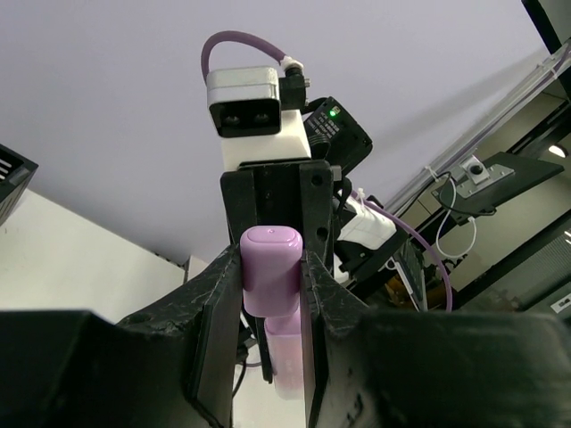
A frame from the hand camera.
Input: Give me the depth of the spot at [265, 38]. Round it.
Output: I'd estimate 25in.
Input: depth from camera for the spot at [161, 290]
Round it.
Output: Somewhere near 29in.
Input: What is the depth value of the spot at [4, 193]? Round it.
Output: It's about 18in away.
